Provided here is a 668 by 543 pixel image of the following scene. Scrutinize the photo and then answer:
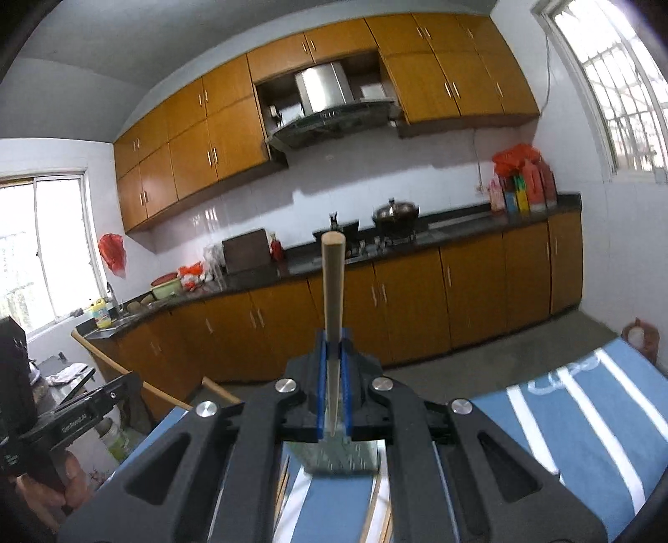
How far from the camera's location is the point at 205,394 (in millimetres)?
1688

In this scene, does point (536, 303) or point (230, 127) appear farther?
point (230, 127)

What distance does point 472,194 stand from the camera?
1735mm

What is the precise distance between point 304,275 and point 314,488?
1.20 m

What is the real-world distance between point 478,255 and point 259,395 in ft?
4.93

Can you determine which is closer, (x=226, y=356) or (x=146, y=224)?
(x=226, y=356)

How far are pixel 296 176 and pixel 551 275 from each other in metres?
2.00

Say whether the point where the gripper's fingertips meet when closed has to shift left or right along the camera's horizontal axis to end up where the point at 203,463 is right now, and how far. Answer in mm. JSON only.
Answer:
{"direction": "left", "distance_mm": 34}

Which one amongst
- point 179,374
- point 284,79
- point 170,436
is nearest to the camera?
point 170,436

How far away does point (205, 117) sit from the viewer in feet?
4.87

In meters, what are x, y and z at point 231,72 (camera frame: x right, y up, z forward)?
(-0.761, 1.501, 1.371)

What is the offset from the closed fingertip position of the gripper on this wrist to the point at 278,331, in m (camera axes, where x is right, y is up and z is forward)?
(-0.344, -0.331, 1.435)

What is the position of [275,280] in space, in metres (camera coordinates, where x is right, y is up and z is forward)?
(-0.337, -0.047, 1.487)

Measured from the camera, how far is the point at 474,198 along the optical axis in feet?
5.71

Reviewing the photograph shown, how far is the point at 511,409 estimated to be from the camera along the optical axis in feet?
1.11

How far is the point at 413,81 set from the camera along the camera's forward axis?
1.28 meters

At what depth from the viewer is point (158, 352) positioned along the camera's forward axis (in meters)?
1.44

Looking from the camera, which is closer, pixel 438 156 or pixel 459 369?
pixel 459 369

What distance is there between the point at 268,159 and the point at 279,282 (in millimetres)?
806

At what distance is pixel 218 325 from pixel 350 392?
1.76 m

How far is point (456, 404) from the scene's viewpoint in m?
0.06

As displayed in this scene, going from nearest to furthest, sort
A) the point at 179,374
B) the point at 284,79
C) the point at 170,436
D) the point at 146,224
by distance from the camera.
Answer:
the point at 170,436, the point at 284,79, the point at 179,374, the point at 146,224

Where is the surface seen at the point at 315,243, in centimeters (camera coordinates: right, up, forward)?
(-13.7, 22.2, 197.6)

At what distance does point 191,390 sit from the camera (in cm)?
163.8

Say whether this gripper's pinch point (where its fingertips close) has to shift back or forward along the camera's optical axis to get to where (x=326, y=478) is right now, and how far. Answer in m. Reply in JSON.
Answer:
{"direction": "forward", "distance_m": 0.199}

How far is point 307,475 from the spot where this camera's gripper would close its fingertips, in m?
0.38

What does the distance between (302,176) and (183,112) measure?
115.1cm
